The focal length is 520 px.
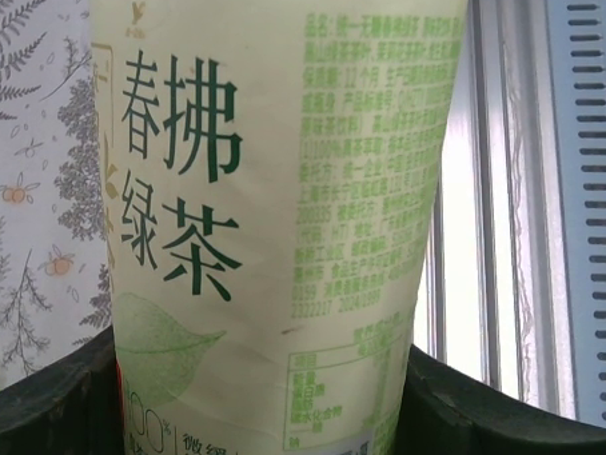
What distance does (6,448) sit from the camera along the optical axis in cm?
5.8

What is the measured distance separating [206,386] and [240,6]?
0.05 meters

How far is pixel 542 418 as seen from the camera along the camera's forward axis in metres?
0.08

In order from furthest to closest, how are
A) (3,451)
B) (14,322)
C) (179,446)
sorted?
(14,322) > (179,446) > (3,451)

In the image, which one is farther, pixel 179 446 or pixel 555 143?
pixel 555 143

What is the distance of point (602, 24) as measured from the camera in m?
0.36

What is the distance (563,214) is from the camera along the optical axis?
328 millimetres

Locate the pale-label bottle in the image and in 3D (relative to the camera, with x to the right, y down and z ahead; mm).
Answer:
[282, 204], at (-3, -3, 63)

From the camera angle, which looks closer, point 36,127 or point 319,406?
point 319,406

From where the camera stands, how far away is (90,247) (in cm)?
32.9

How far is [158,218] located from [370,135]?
30mm

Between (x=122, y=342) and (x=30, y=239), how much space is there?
288mm

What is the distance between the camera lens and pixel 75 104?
357 mm

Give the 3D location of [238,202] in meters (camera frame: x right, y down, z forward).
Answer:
(-0.008, -0.003, 0.064)

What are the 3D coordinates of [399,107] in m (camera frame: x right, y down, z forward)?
(0.011, -0.014, 0.065)

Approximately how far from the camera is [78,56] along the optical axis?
1.202 feet

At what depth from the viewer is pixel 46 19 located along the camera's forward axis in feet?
1.23

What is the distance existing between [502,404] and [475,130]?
0.936 ft
